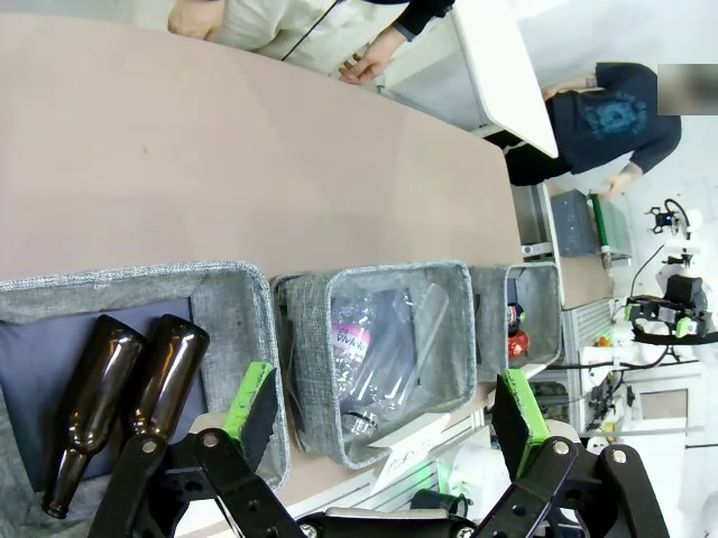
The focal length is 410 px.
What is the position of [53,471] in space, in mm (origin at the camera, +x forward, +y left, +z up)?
(255, 269, -173)

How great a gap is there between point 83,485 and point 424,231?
63.1cm

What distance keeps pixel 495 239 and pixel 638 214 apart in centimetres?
256.2

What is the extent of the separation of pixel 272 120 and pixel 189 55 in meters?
0.147

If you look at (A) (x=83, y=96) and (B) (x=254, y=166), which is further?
(B) (x=254, y=166)

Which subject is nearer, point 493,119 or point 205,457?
point 205,457

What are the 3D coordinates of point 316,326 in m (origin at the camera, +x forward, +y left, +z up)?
(0.411, 0.043, -0.053)

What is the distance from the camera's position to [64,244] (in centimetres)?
32.4

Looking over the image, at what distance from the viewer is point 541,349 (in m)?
0.874

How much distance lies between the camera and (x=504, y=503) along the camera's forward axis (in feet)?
0.248

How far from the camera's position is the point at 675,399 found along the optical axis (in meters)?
1.783

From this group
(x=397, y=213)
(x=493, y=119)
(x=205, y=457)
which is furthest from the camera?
(x=493, y=119)

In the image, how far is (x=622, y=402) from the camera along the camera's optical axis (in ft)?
6.318

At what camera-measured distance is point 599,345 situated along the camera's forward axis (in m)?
1.798

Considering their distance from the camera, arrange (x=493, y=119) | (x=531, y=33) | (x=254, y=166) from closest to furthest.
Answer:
(x=254, y=166) → (x=493, y=119) → (x=531, y=33)

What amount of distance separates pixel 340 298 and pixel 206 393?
220 mm

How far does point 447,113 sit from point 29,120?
2.627m

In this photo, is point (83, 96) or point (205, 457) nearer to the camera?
point (205, 457)

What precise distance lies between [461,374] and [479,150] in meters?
0.566

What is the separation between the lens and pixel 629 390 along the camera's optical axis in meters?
2.042

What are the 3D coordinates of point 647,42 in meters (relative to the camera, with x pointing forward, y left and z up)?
(1.675, -1.712, 1.381)

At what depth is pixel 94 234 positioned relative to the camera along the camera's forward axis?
34.8cm

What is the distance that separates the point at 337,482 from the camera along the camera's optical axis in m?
0.502
